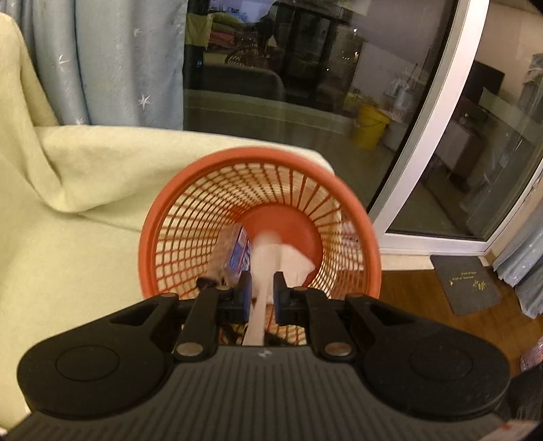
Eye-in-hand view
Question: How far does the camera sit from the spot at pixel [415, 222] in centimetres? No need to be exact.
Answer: 108 cm

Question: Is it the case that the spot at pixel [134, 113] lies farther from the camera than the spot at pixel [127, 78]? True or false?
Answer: True

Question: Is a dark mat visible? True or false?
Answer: True

